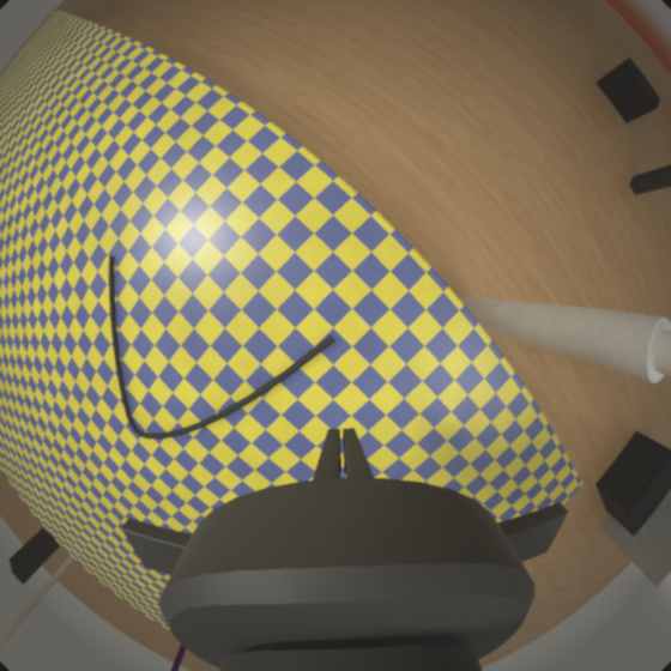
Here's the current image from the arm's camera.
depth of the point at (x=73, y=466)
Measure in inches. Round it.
10 inches
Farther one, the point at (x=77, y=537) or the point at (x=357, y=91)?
the point at (x=357, y=91)
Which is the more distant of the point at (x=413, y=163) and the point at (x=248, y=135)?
the point at (x=413, y=163)
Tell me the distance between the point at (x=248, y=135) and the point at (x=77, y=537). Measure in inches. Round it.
26 inches
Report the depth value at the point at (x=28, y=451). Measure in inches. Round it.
10 inches
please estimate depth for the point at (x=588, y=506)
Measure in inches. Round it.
43 inches
